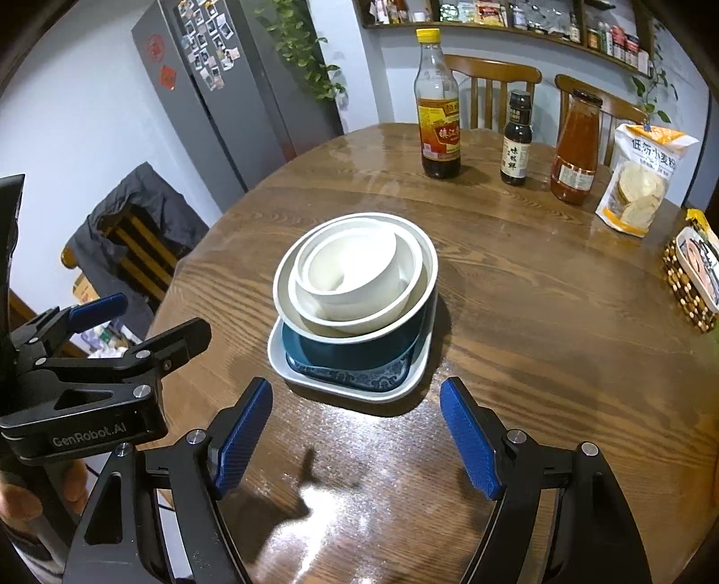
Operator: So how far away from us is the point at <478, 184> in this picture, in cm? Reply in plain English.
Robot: The point at <478, 184> sits about 37.6 centimeters away.
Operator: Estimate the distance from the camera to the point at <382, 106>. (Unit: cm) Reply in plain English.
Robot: Roughly 116.4 centimeters from the viewpoint.
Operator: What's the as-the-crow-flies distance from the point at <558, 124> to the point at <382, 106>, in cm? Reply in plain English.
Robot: About 90.3 centimeters, straight-line.
